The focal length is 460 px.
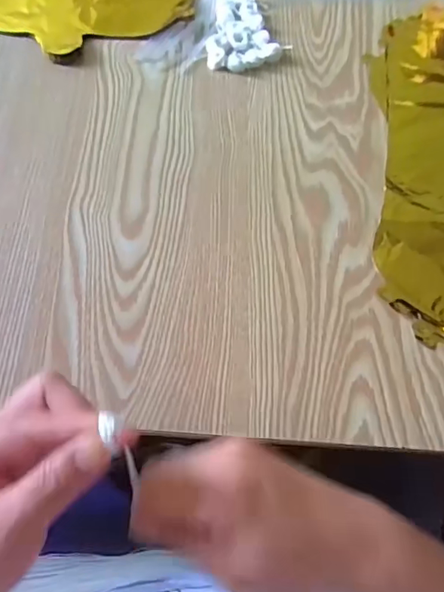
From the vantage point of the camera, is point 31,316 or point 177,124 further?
point 177,124

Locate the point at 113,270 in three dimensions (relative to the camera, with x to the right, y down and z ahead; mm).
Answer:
(-91, -21, 374)

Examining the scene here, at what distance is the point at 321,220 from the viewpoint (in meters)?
0.424

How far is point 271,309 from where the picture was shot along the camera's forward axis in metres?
0.376

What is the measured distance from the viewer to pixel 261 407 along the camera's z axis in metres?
0.338

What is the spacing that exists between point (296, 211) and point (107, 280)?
0.592 feet

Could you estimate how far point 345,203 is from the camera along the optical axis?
1.433 feet

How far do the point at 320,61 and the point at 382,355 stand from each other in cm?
33.6

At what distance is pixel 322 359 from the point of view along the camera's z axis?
0.362 m

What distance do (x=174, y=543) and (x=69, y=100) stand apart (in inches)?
16.58

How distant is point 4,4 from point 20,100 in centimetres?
14.1

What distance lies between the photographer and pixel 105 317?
0.354m

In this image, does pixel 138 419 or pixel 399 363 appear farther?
pixel 399 363

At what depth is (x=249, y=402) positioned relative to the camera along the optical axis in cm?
33.8

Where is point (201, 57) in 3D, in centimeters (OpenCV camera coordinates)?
(-2.4, -25.1, 50.0)

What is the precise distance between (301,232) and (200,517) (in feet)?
0.895

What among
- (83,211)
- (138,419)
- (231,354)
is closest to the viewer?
(138,419)

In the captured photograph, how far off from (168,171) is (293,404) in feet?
0.781

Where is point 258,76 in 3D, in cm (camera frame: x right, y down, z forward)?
(3.6, -22.7, 49.9)

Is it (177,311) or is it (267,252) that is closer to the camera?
(177,311)

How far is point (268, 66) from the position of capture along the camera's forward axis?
0.507 metres

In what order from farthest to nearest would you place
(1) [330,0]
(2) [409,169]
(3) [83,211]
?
(1) [330,0]
(2) [409,169]
(3) [83,211]

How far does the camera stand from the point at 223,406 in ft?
1.095
